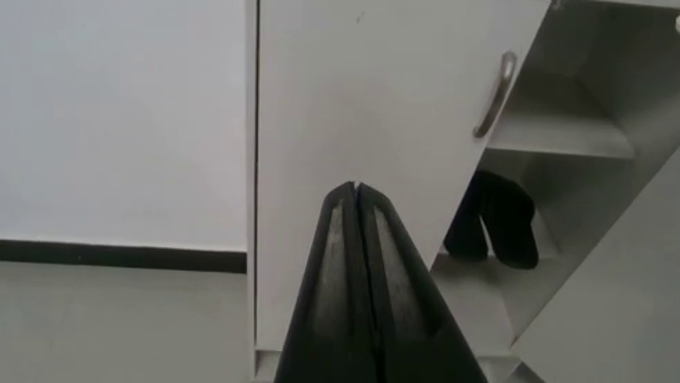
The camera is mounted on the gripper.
The 3D distance between the shelf at column 565, row 132 and the open door at column 654, row 308 comes to 25.8 cm.
In camera coordinates, the spot at pixel column 639, row 104 has a depth of 60.2 cm.
Between the spot at pixel column 485, row 57 and the shelf at column 565, row 132, the one that comes first in depth is the spot at pixel column 485, row 57.
The image puts the open door at column 654, row 308 at a depth of 59.6 cm.
The spot at pixel column 464, row 199 lies at roughly 76.2 cm from the camera.
Of the spot at pixel column 90, row 132 and the spot at pixel column 655, row 253, the more remote from the camera is the spot at pixel column 90, row 132.
From the spot at pixel column 485, row 57 to the spot at pixel column 464, row 199 it is 38.5 cm.
The image puts the spot at pixel column 454, row 290 at a depth of 89.4 cm.
